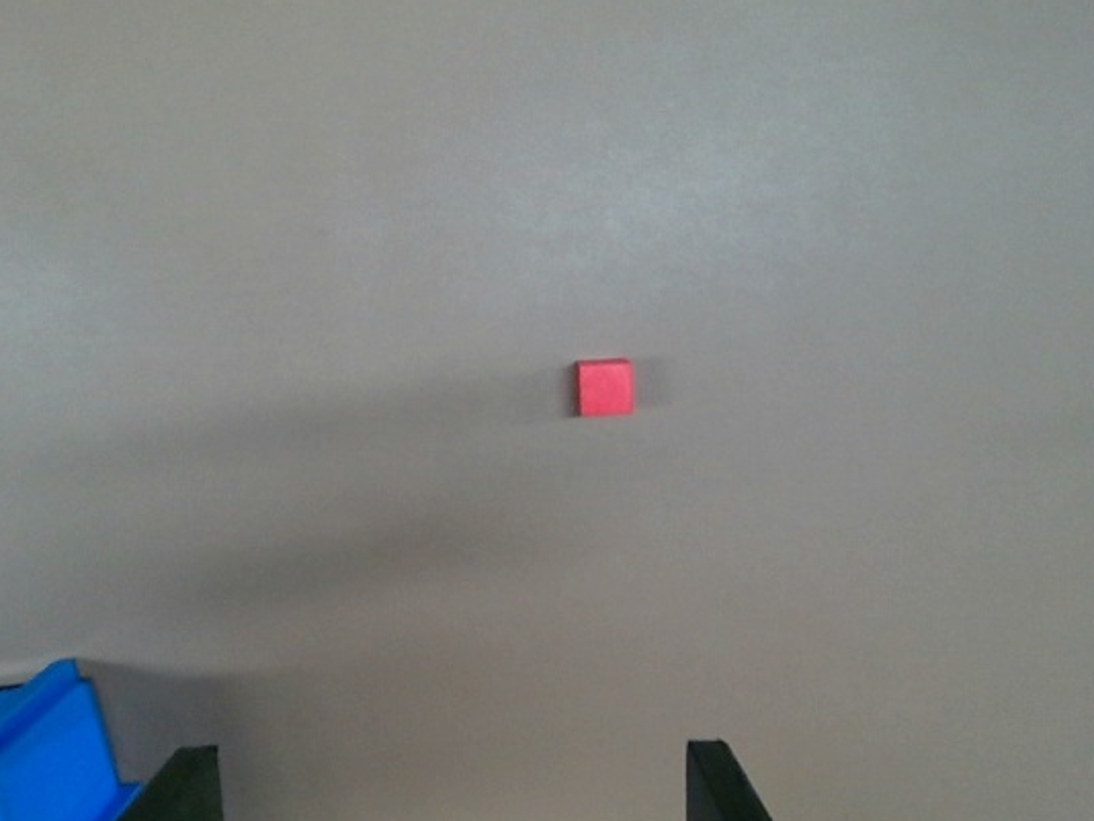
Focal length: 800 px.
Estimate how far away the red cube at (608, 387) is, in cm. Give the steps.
True span: about 3.7 cm
Edge pixels: (576, 387), (632, 387)
Apparent span = 632 - 576 = 56 px
Distance from the camera = focal length * true span / apparent span = 800 * 3.7 / 56 = 52.9 cm
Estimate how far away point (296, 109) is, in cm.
52.5
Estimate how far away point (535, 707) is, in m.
0.621
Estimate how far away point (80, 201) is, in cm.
54.3
